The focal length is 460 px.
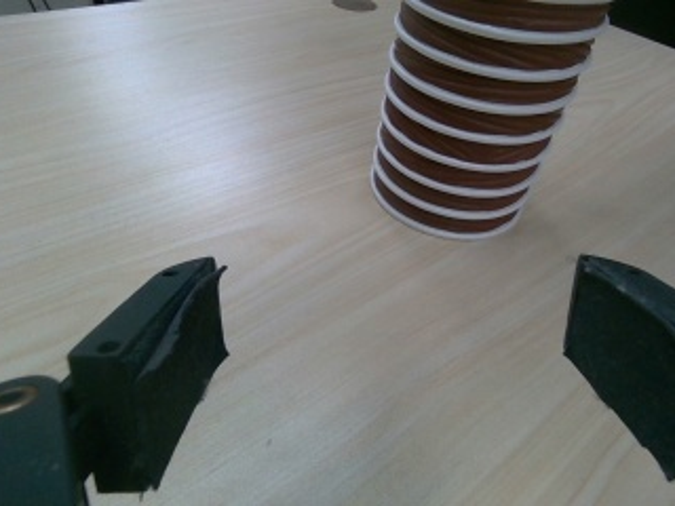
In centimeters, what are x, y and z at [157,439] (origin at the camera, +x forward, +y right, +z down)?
(7.1, -2.8, 2.9)

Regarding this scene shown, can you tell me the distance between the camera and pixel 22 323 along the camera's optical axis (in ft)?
0.60

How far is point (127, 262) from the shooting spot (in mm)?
209

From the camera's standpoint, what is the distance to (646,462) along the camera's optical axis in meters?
0.16

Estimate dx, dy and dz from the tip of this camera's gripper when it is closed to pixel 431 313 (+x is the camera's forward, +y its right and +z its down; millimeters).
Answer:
(89, 29, 19)

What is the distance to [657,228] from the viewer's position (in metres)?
0.26

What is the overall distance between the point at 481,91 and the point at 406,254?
83 mm

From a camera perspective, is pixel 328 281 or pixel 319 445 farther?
pixel 328 281

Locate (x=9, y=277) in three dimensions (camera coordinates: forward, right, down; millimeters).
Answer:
(199, -140, 10)

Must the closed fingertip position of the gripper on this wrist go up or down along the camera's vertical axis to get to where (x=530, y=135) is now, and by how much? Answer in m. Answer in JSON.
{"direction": "up", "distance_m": 0.059}

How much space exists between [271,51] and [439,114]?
0.24 m

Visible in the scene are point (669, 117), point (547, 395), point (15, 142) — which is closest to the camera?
point (547, 395)

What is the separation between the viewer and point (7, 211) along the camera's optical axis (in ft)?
0.74

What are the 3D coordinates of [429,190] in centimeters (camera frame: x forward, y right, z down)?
(22.3, 4.5, -3.0)

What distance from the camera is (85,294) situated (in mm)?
195

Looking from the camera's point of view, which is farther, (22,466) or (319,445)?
(319,445)

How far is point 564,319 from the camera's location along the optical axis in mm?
205

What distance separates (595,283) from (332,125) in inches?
9.68

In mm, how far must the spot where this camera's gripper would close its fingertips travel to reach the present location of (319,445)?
76

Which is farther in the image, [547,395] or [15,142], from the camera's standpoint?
[15,142]

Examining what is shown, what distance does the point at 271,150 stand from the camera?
0.28 meters

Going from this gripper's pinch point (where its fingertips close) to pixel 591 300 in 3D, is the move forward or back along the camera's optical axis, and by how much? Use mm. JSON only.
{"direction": "back", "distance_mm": 26}

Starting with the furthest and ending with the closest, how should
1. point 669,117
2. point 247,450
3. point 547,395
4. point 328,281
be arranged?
point 669,117
point 328,281
point 547,395
point 247,450

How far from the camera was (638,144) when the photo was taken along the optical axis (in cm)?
32.5

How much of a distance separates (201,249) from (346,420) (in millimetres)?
106

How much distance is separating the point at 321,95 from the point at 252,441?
255 mm
